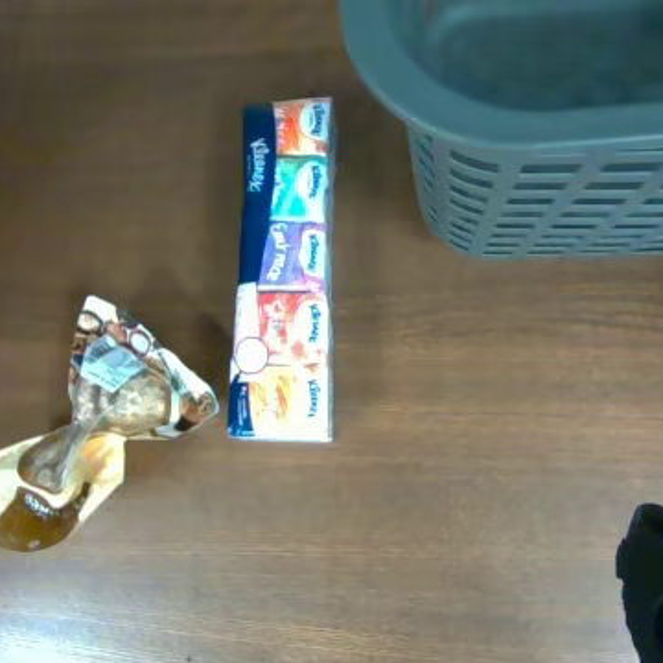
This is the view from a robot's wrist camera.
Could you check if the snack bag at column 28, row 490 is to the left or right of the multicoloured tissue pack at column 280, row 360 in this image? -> Left.
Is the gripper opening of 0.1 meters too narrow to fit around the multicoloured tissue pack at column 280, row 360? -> Nope.
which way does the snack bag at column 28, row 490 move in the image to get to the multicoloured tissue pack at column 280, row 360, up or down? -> Up.
